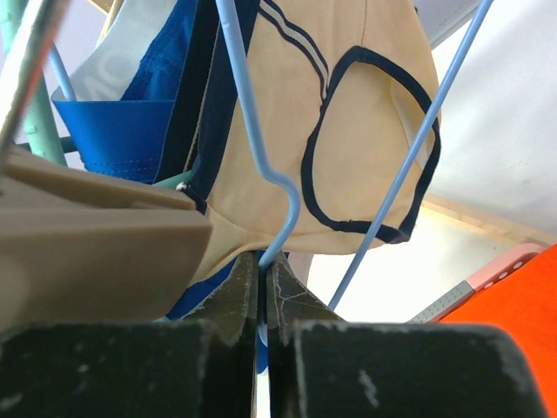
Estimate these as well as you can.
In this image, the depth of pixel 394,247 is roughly 48.1cm.
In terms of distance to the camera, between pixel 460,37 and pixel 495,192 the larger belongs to pixel 460,37.
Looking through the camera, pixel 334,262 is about 52.6cm away.
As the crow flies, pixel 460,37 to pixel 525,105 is 15.2cm.
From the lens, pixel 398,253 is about 47.5cm away.
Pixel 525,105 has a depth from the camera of 44.5cm.
